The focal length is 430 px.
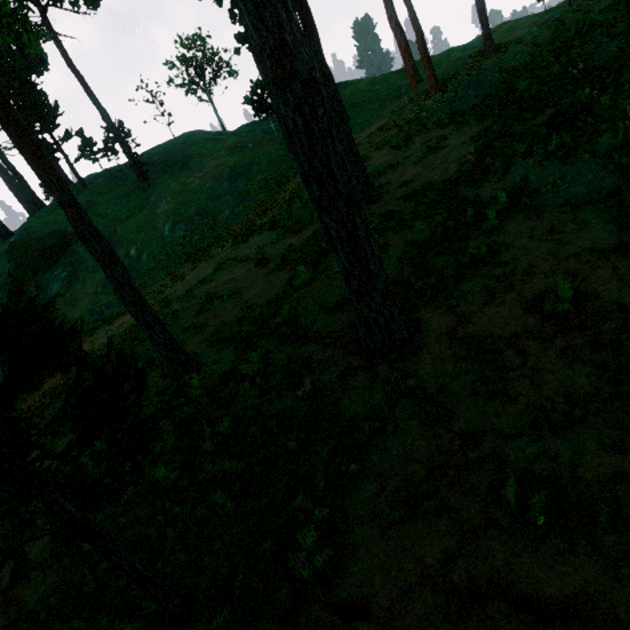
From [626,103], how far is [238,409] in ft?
40.4

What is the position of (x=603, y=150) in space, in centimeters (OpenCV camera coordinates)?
(693, -395, 977)

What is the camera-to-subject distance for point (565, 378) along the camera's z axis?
5761mm

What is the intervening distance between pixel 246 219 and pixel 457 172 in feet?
58.1

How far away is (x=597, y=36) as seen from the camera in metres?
18.3

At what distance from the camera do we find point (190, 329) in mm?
16901

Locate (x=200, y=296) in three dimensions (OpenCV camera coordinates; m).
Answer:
(-4.91, -0.75, 19.32)

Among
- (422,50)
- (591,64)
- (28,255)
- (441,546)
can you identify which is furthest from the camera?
(28,255)

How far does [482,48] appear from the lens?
30804mm

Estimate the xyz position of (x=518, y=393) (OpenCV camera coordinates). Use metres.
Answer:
(3.00, 1.15, 5.98)

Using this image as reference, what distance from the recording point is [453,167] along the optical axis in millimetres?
17704

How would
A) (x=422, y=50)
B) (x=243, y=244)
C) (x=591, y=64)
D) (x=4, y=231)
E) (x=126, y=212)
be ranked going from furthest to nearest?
(x=4, y=231), (x=126, y=212), (x=422, y=50), (x=243, y=244), (x=591, y=64)

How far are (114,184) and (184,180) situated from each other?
1579 cm

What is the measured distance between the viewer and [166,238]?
38368 millimetres

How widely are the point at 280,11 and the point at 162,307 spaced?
1878 centimetres

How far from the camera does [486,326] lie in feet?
24.5

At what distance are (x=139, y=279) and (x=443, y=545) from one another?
35.2 meters

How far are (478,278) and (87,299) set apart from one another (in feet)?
118

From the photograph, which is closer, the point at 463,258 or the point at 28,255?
the point at 463,258

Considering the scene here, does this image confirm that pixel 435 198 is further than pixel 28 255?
No

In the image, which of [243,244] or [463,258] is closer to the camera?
[463,258]

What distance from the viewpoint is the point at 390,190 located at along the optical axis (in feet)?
62.3

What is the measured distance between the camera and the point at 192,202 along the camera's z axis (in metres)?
39.8
